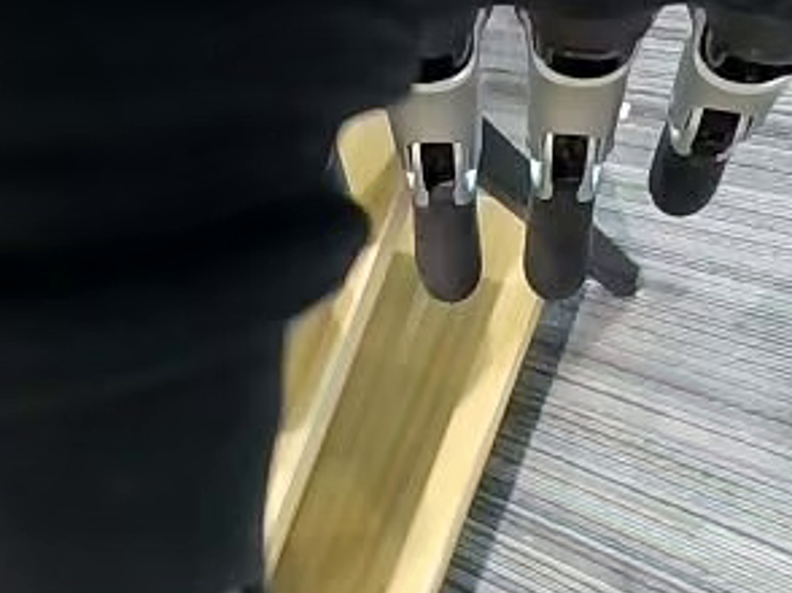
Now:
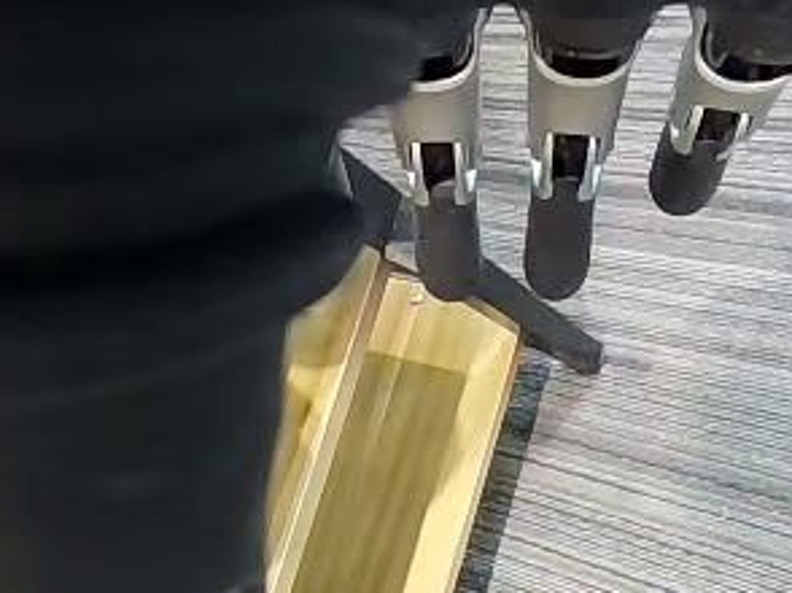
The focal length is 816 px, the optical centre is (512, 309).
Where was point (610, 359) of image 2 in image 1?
[646, 283]
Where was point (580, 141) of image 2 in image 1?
on the gripper
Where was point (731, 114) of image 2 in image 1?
on the gripper
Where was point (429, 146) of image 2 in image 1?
on the gripper
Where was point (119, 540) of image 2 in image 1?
on the gripper
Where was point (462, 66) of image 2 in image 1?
on the gripper
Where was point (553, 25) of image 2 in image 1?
on the gripper
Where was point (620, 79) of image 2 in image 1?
on the gripper
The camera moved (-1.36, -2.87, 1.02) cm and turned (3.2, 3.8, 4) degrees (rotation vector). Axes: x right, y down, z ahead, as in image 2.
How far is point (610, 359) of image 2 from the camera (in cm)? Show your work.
Match in image 1: (646, 283)
Lens distortion: small
Without the rotation = (646, 283) rotated by (-3.2, -3.8, -4) degrees = (590, 321)
Parallax in y = 321 − 359 = -38 px
Pixels from centre = 321 − 309 = 12 px
Depth = (focal length × move down − pixels from centre × move ahead) / parallax = (816 × (-2.87) − 12 × 1.02) / (-38) = (-2341.92 − 12.24) / (-38) = -2354.16 / (-38) = 62.0 cm
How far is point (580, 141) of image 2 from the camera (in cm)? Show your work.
Match in image 1: it moves with the camera, so can't triangulate
Depth ≈ 14.8 cm
